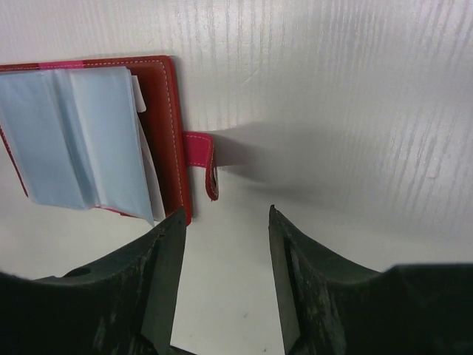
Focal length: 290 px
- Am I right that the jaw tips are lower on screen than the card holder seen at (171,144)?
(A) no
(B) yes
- B
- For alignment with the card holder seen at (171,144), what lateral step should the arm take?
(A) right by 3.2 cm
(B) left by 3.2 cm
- B
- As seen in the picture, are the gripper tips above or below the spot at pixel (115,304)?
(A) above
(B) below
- A
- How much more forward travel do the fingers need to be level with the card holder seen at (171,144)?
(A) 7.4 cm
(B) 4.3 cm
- B
